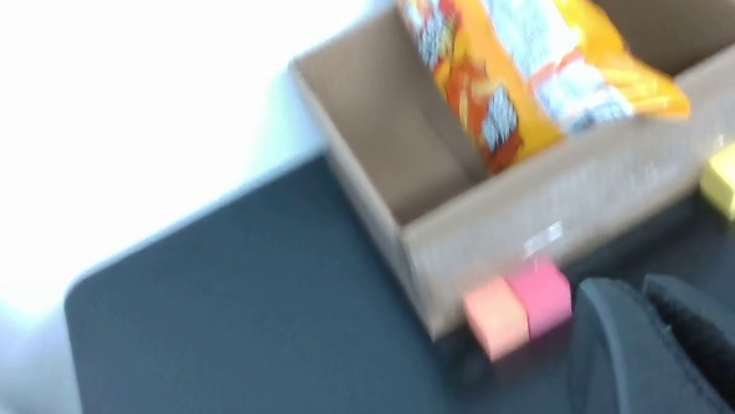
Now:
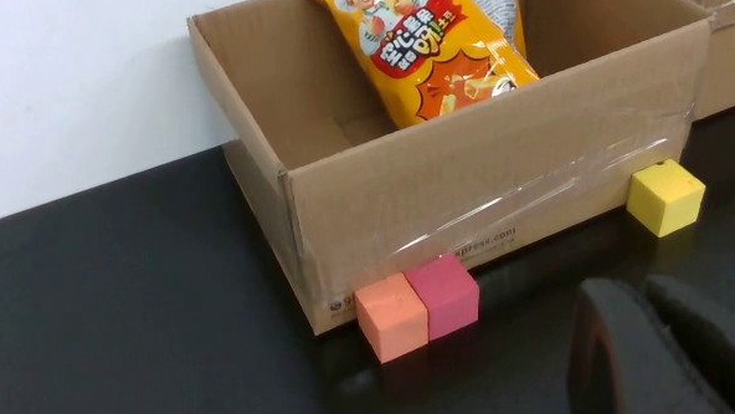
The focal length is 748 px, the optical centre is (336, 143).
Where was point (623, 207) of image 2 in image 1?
[697, 188]
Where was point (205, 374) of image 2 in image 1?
[347, 375]
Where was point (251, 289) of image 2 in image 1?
[372, 294]
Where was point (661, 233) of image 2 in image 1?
[731, 215]
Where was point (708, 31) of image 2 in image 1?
out of view
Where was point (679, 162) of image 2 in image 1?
out of view
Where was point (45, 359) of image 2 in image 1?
[216, 369]
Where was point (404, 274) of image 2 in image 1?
[503, 280]
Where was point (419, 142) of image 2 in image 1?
[507, 189]
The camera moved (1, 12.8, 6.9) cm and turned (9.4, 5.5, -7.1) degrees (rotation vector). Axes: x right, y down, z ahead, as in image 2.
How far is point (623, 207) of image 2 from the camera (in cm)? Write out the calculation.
In image 1: (697, 188)
Lens distortion: small
Without the rotation = (697, 188) rotated by (-9.4, -5.5, 7.1) degrees = (605, 349)
Shift in y = 349 − 207 = 142 px
Pixels from centre = 349 − 143 = 206 px
Depth = (focal length × move down − pixels from centre × move ahead) / shift = (748 × 12.8 − 206 × 6.9) / 142 = (9574.4 − 1421.4) / 142 = 8153 / 142 = 57.4 cm
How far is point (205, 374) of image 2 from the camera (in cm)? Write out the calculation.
In image 1: (347, 375)
Lens distortion: small
Without the rotation = (347, 375) rotated by (-9.4, -5.5, 7.1) degrees = (234, 514)
Shift in y = 514 − 374 = 140 px
Pixels from centre = 514 − 143 = 371 px
Depth = (focal length × move down − pixels from centre × move ahead) / shift = (748 × 12.8 − 371 × 6.9) / 140 = (9574.4 − 2559.9) / 140 = 7014.5 / 140 = 50.1 cm
